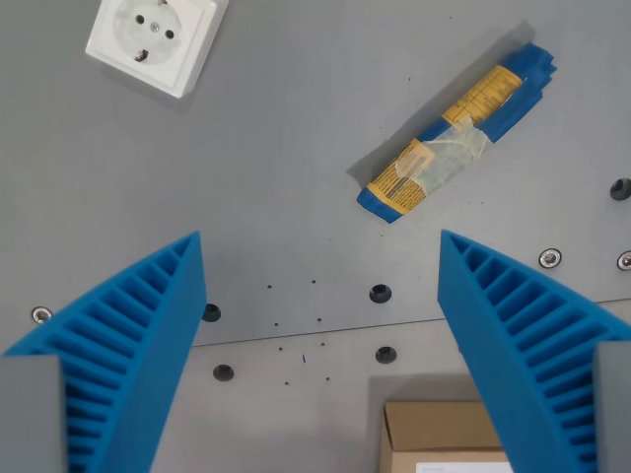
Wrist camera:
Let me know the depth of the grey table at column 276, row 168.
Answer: Around 43.8 centimeters.
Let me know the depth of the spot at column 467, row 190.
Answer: Around 44.9 centimeters.
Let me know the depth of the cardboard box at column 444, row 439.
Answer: Around 48.8 centimeters.
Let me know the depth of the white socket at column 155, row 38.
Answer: Around 36.6 centimeters.
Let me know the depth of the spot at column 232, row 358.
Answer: Around 51.3 centimeters.
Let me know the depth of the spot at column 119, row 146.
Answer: Around 43.0 centimeters.
